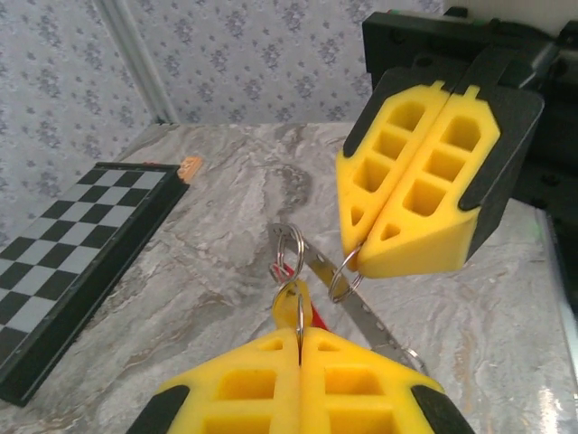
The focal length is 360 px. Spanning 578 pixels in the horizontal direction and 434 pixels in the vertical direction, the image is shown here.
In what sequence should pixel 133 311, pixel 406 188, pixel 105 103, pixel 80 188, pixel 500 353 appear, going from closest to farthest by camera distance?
pixel 406 188 → pixel 500 353 → pixel 133 311 → pixel 80 188 → pixel 105 103

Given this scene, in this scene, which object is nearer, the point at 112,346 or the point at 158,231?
the point at 112,346

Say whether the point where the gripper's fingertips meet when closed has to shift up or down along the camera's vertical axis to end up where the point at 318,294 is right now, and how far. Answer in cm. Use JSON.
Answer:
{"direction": "down", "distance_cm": 5.0}

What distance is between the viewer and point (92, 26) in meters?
0.678

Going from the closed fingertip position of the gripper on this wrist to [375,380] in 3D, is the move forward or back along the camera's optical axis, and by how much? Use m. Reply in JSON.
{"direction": "back", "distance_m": 0.025}

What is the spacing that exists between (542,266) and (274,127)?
0.485 metres

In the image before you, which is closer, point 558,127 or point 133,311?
point 558,127

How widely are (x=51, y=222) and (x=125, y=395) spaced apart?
0.305m

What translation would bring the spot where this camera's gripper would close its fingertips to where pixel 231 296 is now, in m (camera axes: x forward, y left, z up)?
(0.321, 0.073, -0.057)

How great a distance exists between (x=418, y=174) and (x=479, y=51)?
49 mm

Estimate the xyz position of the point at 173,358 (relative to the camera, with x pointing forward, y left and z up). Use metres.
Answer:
(0.370, 0.126, -0.148)

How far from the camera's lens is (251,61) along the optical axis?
0.706 metres

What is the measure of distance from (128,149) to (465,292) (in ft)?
2.239

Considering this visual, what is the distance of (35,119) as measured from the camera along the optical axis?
1.931 feet

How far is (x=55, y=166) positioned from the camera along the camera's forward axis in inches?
24.66

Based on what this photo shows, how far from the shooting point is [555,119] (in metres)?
0.122

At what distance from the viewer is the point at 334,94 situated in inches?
27.69

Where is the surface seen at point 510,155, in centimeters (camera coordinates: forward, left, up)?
(10.0, -6.2, 1.8)

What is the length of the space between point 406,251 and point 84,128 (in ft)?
2.413

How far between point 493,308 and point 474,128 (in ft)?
0.981

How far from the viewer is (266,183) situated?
0.556 metres

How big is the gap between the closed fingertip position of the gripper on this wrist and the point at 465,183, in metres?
0.068

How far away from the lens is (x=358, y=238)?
115mm

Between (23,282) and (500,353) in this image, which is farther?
(23,282)

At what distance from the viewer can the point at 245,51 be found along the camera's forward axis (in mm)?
696

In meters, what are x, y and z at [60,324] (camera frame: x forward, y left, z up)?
(0.393, 0.262, -0.120)

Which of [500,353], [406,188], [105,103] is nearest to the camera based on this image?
[406,188]
